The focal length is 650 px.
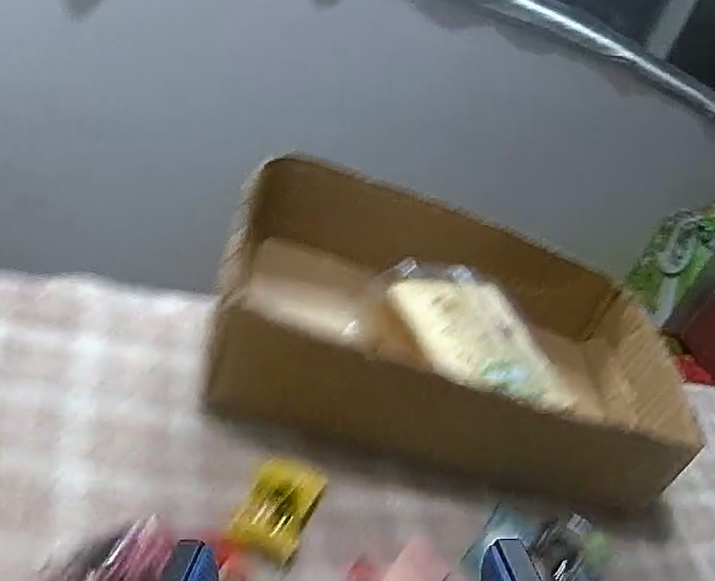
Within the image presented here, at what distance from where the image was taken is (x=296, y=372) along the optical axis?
0.874 feet

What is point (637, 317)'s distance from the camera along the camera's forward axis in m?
0.41

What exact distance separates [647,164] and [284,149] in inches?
20.95

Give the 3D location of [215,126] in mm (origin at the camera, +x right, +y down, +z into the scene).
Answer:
(-157, -187, 706)

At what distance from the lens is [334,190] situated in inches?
15.83

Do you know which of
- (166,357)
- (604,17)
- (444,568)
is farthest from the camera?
(604,17)

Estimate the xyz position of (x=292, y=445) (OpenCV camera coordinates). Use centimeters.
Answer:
(-3.0, 7.0, 28.8)

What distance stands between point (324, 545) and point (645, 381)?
0.24 metres

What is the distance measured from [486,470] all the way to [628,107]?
2.292ft

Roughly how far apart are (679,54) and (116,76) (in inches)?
64.03

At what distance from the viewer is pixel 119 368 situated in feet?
0.94

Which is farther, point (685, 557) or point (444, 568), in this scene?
point (685, 557)

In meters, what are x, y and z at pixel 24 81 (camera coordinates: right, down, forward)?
(-0.351, -0.235, 0.609)

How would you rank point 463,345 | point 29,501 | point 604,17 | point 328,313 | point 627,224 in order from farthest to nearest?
point 604,17 > point 627,224 > point 328,313 > point 463,345 > point 29,501

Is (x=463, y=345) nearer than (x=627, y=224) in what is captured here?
Yes

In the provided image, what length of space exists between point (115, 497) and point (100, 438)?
2.9 cm

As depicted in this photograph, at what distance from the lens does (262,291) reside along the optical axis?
1.213ft

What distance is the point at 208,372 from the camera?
0.899 ft

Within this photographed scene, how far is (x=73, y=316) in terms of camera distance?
301 mm

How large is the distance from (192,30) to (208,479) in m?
0.53

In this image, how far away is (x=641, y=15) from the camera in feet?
5.15

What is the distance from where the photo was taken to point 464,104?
2.516 feet

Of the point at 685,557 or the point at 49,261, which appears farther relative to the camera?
the point at 49,261
